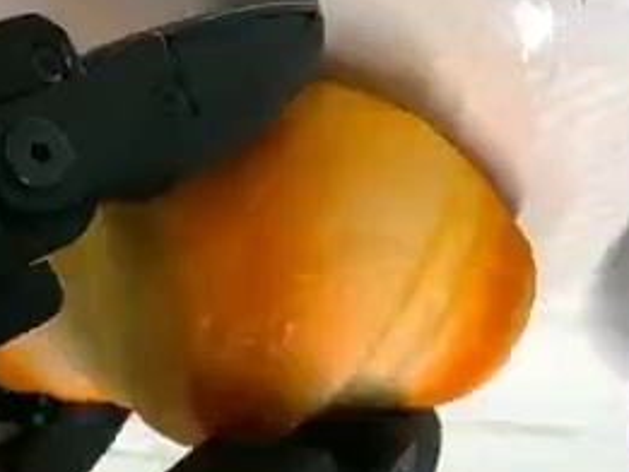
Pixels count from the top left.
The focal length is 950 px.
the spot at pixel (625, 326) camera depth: 8.9in
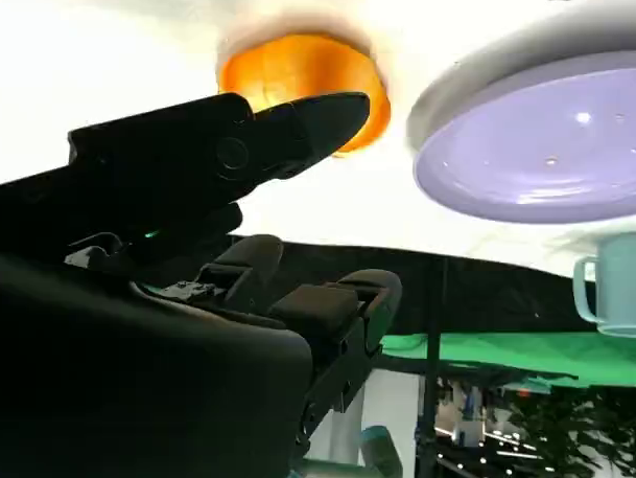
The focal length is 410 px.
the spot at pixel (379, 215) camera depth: 18.3in
